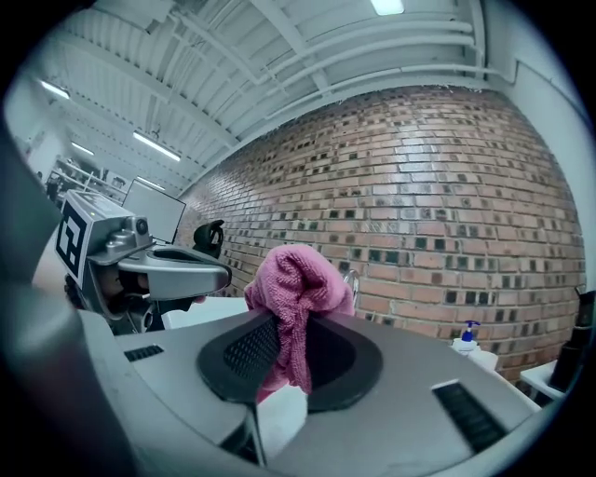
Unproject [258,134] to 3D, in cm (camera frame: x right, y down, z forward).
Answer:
(-46.0, -129.2, 153.0)

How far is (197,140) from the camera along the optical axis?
2039mm

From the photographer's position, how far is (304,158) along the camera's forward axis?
904 millimetres

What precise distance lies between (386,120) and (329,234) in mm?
819

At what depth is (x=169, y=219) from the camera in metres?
2.154

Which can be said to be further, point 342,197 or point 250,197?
point 250,197

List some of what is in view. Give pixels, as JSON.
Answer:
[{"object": "faucet", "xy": [352, 279]}, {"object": "cloth", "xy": [293, 290]}]

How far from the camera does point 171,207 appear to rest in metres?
2.175

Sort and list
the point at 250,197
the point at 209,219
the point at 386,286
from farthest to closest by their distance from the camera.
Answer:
the point at 209,219 → the point at 250,197 → the point at 386,286

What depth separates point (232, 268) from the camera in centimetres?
97.3

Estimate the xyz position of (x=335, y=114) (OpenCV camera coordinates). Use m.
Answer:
(0.327, -0.973, 0.887)

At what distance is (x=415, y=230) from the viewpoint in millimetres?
446

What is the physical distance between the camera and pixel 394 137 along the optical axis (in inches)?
22.92

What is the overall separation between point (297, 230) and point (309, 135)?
0.796 metres

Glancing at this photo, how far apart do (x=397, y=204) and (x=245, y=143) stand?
1993mm

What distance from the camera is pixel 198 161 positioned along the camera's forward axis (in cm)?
265.9

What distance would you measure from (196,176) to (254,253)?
3.360 meters

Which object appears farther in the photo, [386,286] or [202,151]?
[202,151]
